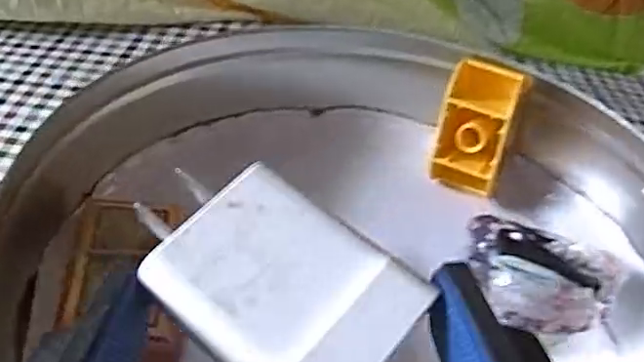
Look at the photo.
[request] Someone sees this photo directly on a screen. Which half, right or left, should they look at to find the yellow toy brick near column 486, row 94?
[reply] Right.
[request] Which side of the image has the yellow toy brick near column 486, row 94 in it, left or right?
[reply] Right.
